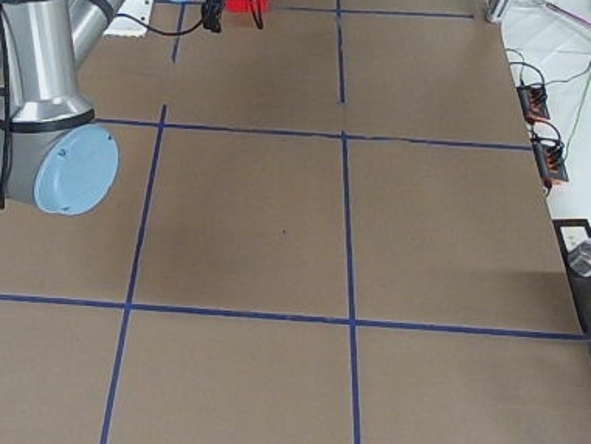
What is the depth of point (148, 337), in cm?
98.9
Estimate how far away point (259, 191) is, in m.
1.157
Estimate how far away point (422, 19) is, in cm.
144.9
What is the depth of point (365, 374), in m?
0.957
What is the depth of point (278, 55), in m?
1.377
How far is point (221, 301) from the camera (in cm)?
102.7
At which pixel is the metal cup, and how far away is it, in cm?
(585, 256), 108.6 cm
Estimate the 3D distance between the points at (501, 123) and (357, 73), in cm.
33.3
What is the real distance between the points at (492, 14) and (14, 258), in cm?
123.2
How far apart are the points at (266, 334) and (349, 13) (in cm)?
85.0
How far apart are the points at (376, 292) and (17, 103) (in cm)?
69.7
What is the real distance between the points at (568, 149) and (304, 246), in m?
0.702
